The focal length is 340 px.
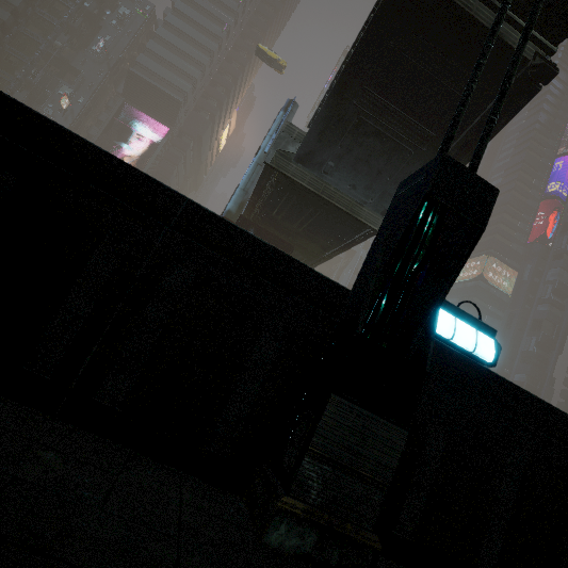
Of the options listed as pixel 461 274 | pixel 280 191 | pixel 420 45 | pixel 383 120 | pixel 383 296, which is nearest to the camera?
pixel 383 296

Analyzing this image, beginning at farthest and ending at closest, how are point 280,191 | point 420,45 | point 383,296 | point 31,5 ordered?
point 31,5, point 280,191, point 420,45, point 383,296

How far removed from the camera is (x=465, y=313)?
3.61 m

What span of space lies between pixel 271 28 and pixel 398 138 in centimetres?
7521

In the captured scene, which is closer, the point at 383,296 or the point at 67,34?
the point at 383,296

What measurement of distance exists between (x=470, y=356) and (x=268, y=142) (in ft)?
58.0

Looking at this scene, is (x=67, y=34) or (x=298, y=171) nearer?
(x=298, y=171)

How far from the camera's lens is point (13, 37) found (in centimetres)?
5250

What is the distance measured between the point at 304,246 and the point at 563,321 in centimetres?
7654

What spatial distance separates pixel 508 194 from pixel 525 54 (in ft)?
280

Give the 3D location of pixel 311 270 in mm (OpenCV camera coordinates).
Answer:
(254, -128, 3207)

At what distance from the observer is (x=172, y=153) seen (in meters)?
59.5

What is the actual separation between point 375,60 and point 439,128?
2.86m

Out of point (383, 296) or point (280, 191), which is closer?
point (383, 296)

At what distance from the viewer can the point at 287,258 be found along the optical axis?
316 centimetres

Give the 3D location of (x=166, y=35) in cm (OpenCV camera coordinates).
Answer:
(-1899, -3997, 5596)

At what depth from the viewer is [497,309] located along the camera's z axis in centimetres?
7499

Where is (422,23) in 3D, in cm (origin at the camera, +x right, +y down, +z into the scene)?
(368, -695, 959)

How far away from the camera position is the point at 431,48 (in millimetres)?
9886

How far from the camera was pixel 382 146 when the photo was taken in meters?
11.8

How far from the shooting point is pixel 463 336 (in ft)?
11.5

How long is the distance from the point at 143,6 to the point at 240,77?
63.3ft

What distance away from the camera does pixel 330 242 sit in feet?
56.0
